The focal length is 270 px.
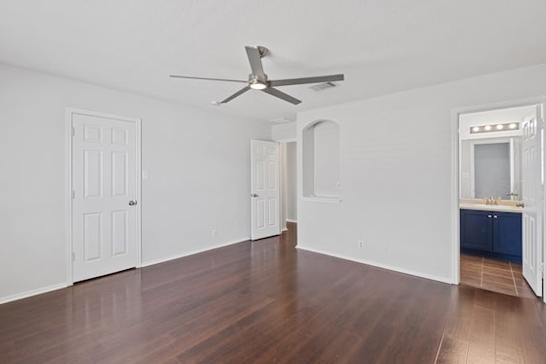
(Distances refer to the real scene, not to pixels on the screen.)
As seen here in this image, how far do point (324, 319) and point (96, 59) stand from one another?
344cm

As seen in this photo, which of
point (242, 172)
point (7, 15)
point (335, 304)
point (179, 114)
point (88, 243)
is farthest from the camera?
point (242, 172)

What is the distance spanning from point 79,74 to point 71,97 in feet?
1.16

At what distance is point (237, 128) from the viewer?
546 cm

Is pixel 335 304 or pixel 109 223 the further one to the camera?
pixel 109 223

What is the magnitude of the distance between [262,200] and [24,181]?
3830 mm

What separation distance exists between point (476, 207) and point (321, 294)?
3251 mm

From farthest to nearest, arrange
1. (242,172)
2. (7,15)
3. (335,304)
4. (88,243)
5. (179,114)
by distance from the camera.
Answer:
(242,172) → (179,114) → (88,243) → (335,304) → (7,15)

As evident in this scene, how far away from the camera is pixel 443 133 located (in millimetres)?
3516

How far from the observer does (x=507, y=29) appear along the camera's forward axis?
2215mm

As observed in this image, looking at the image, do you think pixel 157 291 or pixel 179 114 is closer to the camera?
pixel 157 291

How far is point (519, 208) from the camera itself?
4317 millimetres

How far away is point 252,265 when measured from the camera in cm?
414

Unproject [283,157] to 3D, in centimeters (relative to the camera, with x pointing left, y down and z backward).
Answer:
(-26, -64, -694)

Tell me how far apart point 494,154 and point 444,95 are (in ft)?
7.36

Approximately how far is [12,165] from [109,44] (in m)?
1.83

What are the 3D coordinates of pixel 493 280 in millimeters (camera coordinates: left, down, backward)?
(-2849, 1266, -3588)

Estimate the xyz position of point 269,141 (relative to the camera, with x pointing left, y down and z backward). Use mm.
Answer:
(79, -911, -6071)

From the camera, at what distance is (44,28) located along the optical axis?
2187 mm

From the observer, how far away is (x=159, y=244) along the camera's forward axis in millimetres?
4310

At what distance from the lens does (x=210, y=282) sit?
3.52 m

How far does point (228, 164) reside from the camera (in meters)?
5.33

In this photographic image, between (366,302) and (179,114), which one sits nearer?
(366,302)
